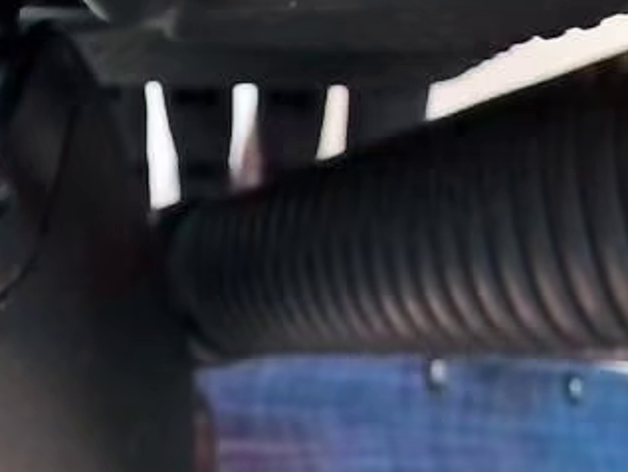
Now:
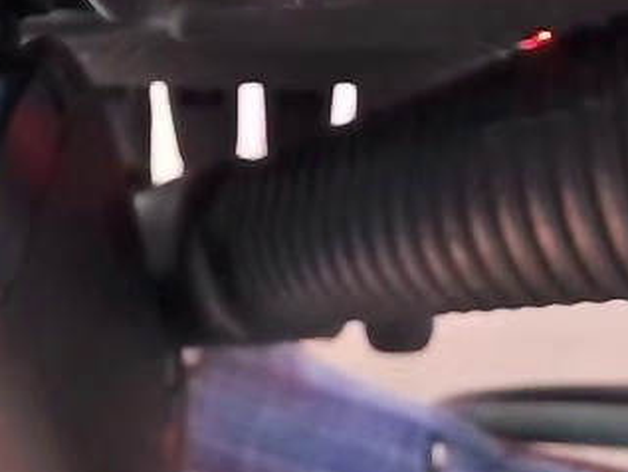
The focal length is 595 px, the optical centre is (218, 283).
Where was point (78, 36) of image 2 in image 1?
on the gripper
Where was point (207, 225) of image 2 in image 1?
moved
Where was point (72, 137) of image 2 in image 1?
on the gripper
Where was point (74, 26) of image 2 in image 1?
on the gripper
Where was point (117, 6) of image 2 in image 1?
on the gripper
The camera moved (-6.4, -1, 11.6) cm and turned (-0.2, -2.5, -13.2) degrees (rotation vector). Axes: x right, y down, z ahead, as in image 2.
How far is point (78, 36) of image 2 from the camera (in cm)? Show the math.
In image 1: it moves with the camera, so can't triangulate
Depth ≈ 6.7 cm
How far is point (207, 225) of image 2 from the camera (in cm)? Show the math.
In image 1: it moved, so can't triangulate
Depth ≈ 7.9 cm
